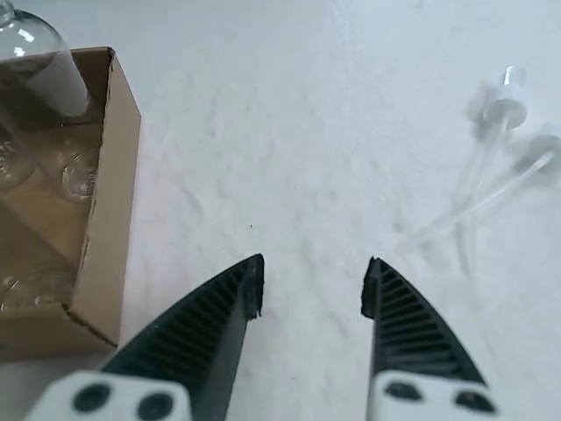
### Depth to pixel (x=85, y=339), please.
approximately 17.4 centimetres

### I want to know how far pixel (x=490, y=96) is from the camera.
approximately 27.7 centimetres

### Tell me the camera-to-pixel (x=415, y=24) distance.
approximately 34.3 centimetres

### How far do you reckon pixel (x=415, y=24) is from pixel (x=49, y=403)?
approximately 36.9 centimetres

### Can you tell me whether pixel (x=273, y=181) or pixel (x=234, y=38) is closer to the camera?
pixel (x=273, y=181)

